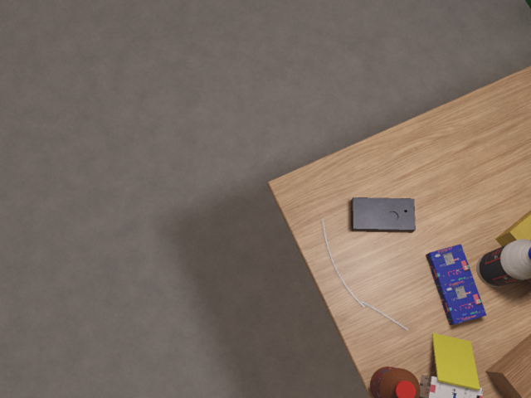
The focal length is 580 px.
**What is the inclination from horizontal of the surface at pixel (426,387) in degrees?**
89°

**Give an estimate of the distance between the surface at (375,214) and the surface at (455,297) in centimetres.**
20cm

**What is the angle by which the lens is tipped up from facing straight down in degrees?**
14°

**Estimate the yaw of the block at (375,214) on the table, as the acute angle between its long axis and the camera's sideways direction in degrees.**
1°

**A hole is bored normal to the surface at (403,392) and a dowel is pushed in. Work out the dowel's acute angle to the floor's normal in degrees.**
0°

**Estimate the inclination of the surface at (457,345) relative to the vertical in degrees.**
46°

